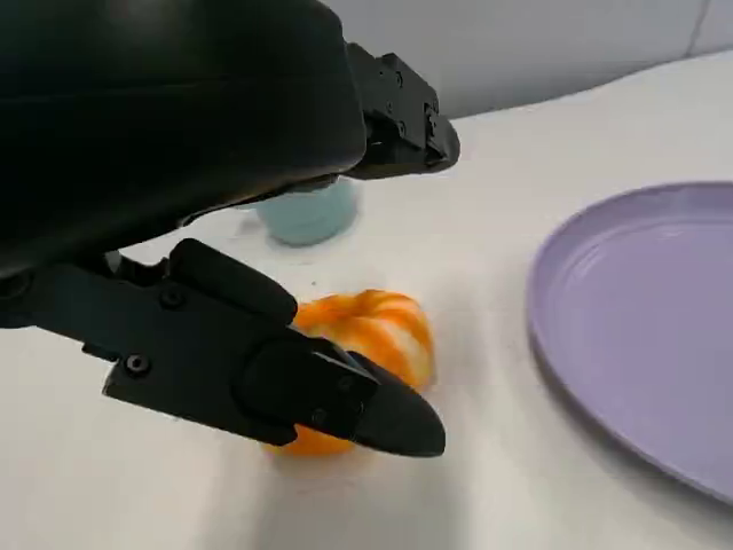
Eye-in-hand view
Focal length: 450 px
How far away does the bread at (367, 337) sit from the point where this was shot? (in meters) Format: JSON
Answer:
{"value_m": 0.223}
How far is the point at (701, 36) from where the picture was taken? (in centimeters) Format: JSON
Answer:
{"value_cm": 42.7}
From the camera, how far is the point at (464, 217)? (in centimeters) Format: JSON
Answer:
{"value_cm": 34.0}
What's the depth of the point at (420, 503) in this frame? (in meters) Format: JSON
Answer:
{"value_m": 0.198}
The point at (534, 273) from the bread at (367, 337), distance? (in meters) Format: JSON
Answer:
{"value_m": 0.108}
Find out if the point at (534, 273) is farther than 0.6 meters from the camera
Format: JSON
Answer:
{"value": false}
